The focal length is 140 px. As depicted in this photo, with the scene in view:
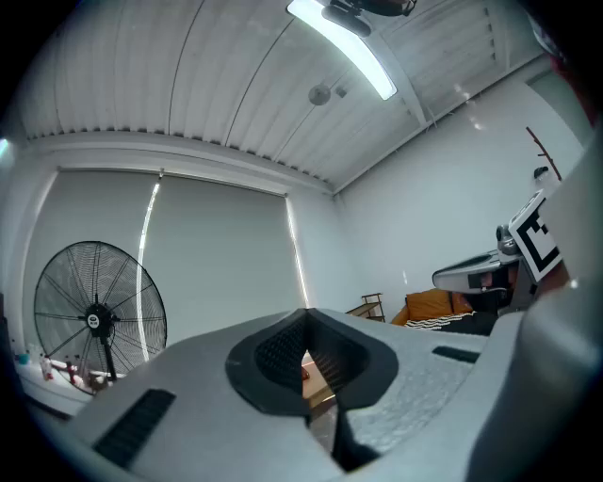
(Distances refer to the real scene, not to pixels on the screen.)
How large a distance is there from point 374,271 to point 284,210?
1.728m

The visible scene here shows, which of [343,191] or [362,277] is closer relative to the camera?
[362,277]

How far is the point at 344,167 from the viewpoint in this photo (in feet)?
7.670

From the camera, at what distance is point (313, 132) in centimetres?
162.7

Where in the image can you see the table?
(306, 376)

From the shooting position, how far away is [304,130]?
158.0cm

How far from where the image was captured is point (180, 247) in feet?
3.703

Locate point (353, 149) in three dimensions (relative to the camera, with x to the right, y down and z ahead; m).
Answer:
(0.785, -1.440, 1.981)

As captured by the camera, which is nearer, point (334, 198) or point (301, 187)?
point (301, 187)

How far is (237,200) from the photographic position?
5.663 feet

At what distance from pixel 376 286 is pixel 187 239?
2.589 m

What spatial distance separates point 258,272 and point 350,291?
140.0 cm

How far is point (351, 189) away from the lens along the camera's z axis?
2563mm

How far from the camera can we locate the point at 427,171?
1535mm

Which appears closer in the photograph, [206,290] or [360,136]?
[206,290]

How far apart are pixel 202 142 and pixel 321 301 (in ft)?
8.141

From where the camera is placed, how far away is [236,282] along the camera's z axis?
1.353 metres

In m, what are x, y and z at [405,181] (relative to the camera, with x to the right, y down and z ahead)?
(1.520, -0.878, 1.794)
